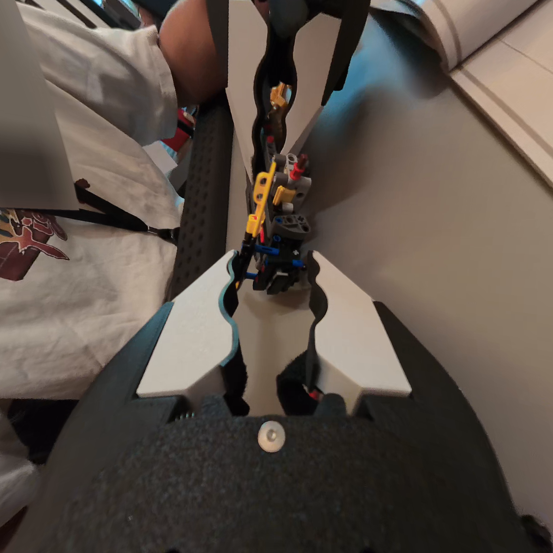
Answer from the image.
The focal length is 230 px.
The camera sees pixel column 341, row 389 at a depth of 6.5 cm.
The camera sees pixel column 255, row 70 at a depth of 14.8 cm.
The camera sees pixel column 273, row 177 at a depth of 14.5 cm.
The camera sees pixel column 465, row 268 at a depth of 11.9 cm.
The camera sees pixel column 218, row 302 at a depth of 9.2 cm.
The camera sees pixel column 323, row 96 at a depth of 15.2 cm.
